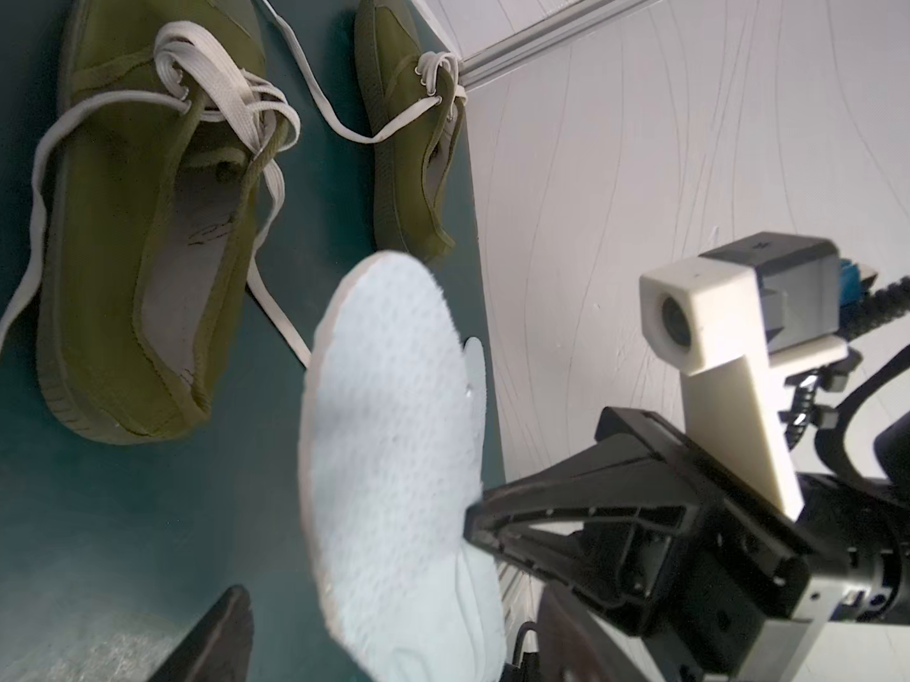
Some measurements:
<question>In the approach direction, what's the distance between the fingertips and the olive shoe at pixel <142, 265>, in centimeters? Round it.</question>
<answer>11</answer>
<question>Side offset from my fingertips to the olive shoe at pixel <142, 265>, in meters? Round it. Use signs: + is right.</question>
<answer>-0.10</answer>
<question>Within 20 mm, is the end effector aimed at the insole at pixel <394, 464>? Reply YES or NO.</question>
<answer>YES</answer>
